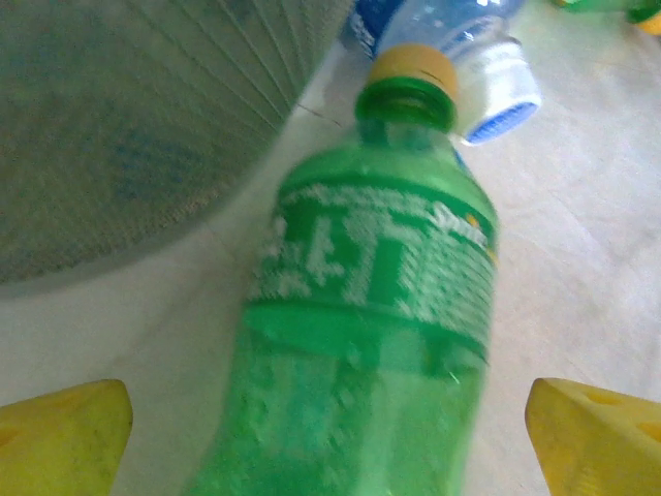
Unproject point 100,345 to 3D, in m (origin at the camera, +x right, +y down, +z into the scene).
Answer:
(-0.063, 0.027, 0.112)

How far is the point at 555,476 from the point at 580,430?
0.051 ft

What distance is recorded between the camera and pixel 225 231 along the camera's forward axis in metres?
0.133

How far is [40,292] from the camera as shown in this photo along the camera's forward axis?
0.111 meters

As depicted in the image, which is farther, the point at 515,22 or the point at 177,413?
the point at 515,22

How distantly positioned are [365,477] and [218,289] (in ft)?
0.246

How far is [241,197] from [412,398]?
0.296 feet

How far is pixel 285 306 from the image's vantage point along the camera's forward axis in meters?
0.075

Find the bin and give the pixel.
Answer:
(134,124)

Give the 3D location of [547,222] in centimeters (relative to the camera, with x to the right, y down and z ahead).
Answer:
(10.0, -1.2, 18.1)

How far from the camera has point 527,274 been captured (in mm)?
169

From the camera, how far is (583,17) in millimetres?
239

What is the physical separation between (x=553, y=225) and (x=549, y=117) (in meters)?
0.061

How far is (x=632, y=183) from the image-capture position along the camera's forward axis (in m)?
0.209

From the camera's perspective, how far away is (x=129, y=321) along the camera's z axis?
0.382ft

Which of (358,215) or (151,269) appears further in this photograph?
(151,269)

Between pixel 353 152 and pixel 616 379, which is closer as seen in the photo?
pixel 353 152

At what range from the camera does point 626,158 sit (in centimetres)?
21.3
